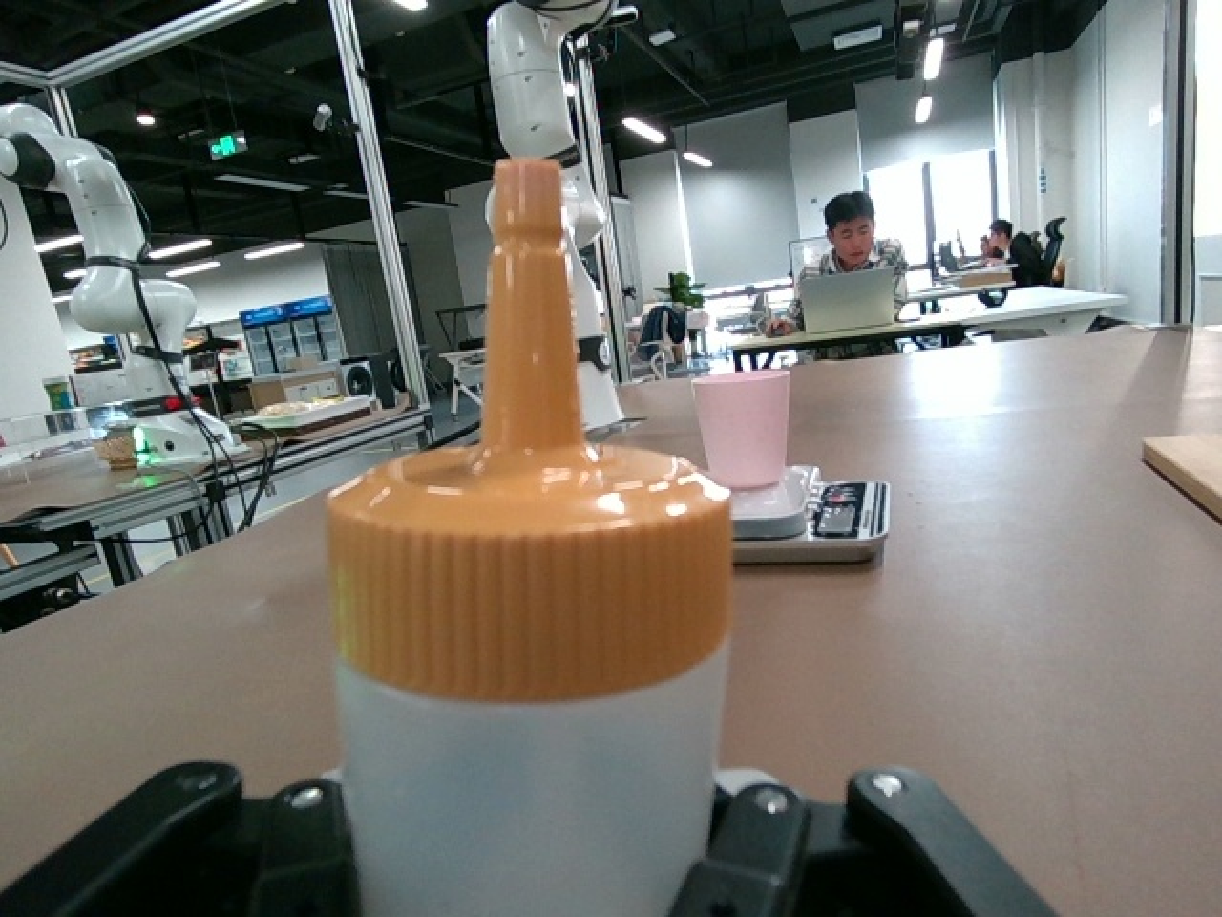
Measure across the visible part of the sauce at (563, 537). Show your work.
Physical size ~ 4.5 cm
Endpoints: (329, 537), (730, 537)
Size in the image = 730 - 329 = 401 px
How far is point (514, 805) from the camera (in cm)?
7.5
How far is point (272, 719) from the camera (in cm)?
39.2
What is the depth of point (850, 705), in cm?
32.7
